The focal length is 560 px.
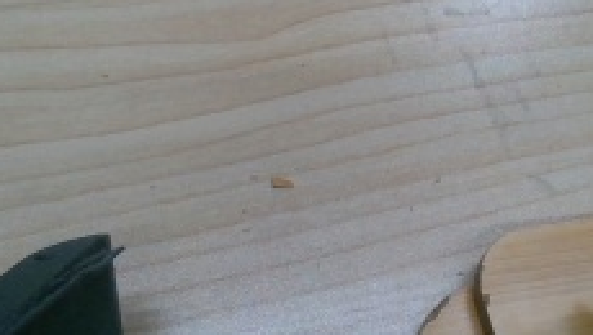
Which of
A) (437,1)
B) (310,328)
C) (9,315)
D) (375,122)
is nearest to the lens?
(9,315)

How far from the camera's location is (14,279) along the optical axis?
0.233 feet

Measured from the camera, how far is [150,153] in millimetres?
121

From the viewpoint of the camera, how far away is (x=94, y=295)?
0.250ft

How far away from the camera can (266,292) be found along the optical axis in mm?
104

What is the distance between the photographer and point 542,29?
0.484 ft

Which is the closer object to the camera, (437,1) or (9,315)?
(9,315)

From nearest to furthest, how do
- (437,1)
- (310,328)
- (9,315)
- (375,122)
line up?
1. (9,315)
2. (310,328)
3. (375,122)
4. (437,1)

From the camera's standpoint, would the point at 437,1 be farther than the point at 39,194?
Yes

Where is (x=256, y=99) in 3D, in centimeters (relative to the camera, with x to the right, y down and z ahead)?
(-0.9, -1.5, 13.0)

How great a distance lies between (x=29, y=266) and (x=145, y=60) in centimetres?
7.1

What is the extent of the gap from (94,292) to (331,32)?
9.2 cm

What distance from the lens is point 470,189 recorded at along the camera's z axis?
11.9 centimetres

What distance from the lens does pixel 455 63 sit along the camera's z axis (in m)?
0.139

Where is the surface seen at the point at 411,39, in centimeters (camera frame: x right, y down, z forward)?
(2.9, -3.2, 14.3)

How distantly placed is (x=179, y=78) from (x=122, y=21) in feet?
0.076

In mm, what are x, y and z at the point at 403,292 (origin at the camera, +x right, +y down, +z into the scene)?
(21, 24, 105)

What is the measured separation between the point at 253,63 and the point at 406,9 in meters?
0.044

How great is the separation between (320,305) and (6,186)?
0.067 meters

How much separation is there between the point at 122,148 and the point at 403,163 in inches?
2.36

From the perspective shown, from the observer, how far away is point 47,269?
73mm

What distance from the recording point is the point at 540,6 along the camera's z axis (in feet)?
0.501

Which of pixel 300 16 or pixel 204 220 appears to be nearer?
pixel 204 220
